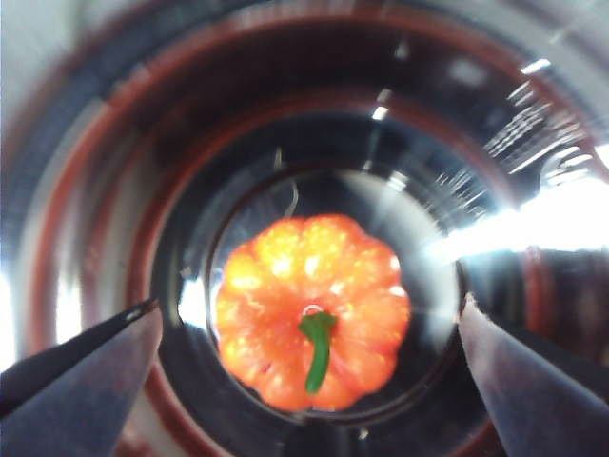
A grasp on the orange pumpkin at 311,278 requires a jaw opening of about 7 centimeters.
